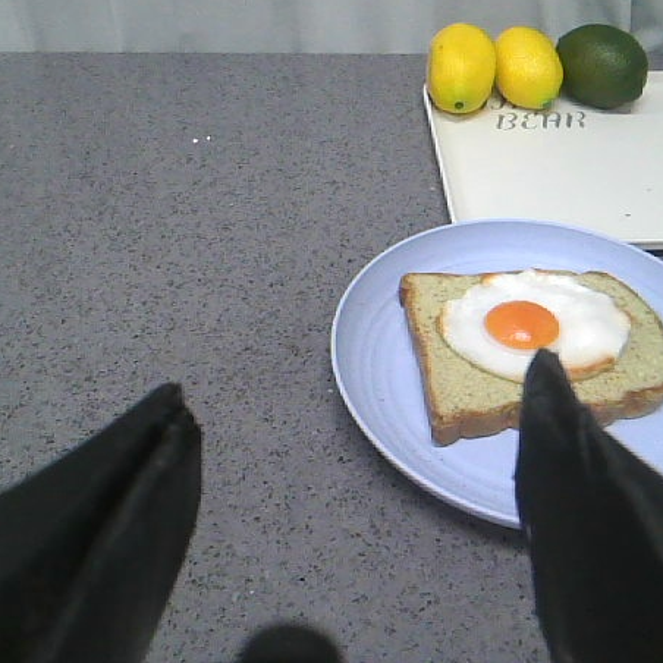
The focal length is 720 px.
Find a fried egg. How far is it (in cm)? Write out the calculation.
Position in the image: (514, 314)
Endpoints: (439, 327), (630, 322)
Span in the image = sqrt((630 - 439)^2 + (327 - 322)^2) = 191 px
True span ≈ 10.7 cm
Depth = focal length * true span / span in the image = 720 * 10.7 / 191 = 40.3 cm
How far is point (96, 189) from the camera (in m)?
0.556
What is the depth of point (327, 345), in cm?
43.6
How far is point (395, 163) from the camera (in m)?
0.592
